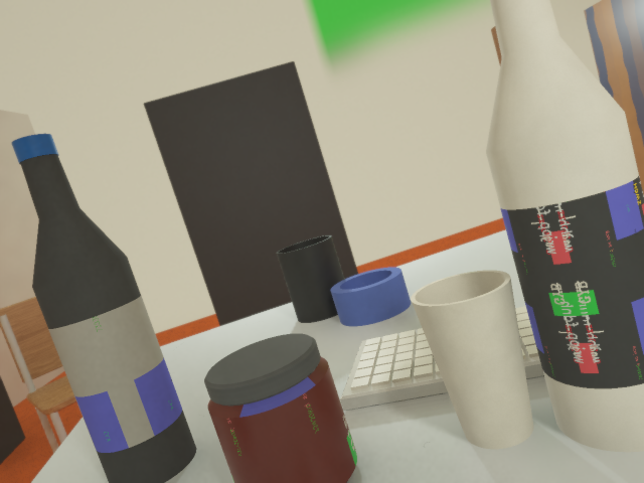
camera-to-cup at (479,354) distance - 30.1 cm.
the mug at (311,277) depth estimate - 71.8 cm.
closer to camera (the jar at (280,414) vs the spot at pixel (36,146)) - The jar at (280,414).
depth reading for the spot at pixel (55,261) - 38.0 cm.
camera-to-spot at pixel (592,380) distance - 27.9 cm.
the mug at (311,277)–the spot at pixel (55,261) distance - 39.0 cm.
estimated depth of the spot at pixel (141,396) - 39.8 cm.
